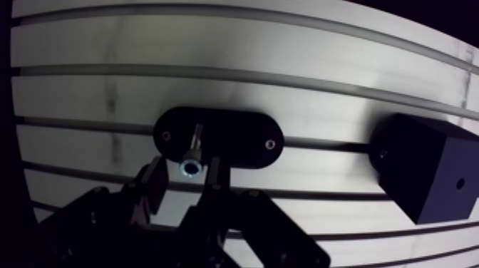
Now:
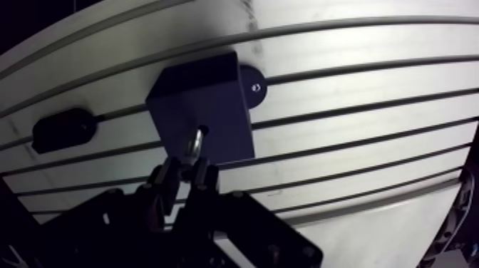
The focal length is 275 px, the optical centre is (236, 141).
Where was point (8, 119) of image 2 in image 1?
[108, 81]
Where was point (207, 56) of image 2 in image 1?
[432, 117]
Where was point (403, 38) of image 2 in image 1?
out of view
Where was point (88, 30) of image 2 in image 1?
[339, 27]
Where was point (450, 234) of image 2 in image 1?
out of view
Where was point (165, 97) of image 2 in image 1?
[459, 140]
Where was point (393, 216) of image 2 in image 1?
out of view
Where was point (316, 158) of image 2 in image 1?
[443, 235]
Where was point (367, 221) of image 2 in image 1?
out of view
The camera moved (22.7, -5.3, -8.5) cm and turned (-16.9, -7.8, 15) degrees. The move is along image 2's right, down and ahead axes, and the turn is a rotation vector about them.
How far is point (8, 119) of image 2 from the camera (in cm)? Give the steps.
Same point in image 1: (108, 81)
Lens distortion: too large to triangulate
Estimated depth: about 28.6 cm
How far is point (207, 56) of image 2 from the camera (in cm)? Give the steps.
Same point in image 1: (432, 117)
Lens distortion: too large to triangulate
Estimated depth: about 25.4 cm
